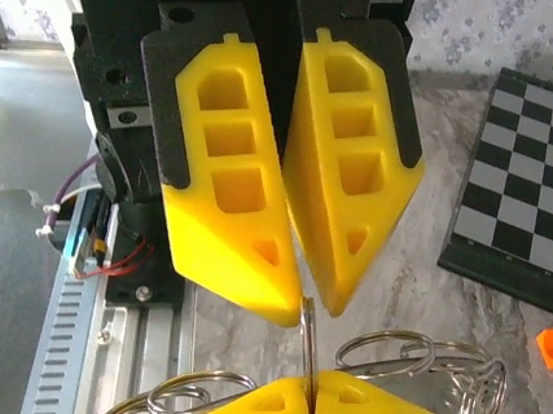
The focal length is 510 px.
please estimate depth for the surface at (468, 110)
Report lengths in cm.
The surface at (468, 110) sits about 70.7 centimeters away.
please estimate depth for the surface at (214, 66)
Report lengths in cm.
The surface at (214, 66) sits about 11.4 centimeters away.
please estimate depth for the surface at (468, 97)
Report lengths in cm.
The surface at (468, 97) sits about 72.8 centimeters away.
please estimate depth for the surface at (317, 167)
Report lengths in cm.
The surface at (317, 167) sits about 11.5 centimeters away.
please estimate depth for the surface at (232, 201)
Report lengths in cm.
The surface at (232, 201) sits about 11.3 centimeters away.
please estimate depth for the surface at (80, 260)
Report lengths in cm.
The surface at (80, 260) sits about 48.8 centimeters away.
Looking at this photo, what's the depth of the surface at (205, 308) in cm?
Maybe 47.5 centimeters.
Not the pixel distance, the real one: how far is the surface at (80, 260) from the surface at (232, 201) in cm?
Approximately 41.7 centimeters.
